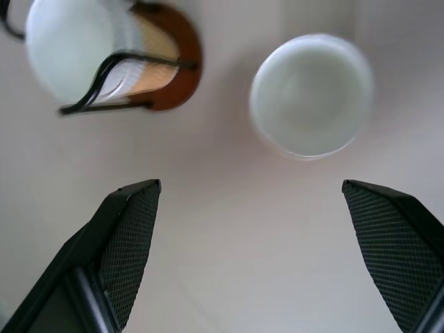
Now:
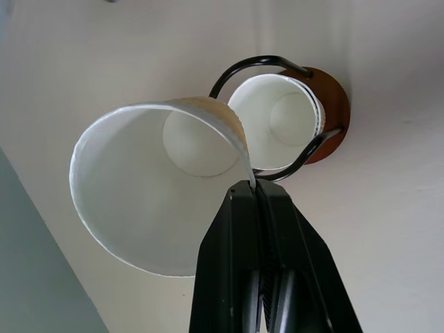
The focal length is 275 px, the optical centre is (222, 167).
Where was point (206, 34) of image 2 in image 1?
out of view
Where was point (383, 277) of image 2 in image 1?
[263, 213]
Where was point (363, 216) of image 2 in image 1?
[237, 153]
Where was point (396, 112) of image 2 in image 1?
[252, 38]
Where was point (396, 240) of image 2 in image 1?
[269, 174]
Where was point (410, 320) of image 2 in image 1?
[289, 250]
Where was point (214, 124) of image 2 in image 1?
moved
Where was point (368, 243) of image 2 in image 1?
[245, 181]
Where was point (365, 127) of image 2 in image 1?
[227, 57]
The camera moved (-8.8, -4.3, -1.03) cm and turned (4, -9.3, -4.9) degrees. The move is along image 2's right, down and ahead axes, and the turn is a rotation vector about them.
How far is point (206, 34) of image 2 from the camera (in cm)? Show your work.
Match in image 1: out of view, so can't triangulate
Depth by eye ≈ 32.5 cm
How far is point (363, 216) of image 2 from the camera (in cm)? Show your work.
Match in image 1: (237, 153)
Lens distortion: small
With the camera's turn undone = (237, 153) rotated by (-4, 9.3, 4.9) degrees = (283, 175)
Disparity in x = 283 - 363 = -80 px
Pixels from centre = 283 - 222 = 61 px
Depth = (focal length · move right - pixels from centre · move ahead) / disparity = (275 · (-8.8) - 61 · (-1.03)) / (-80) = (-2420 - (-62.83)) / (-80) = -2357.17 / (-80) = 29.5 cm
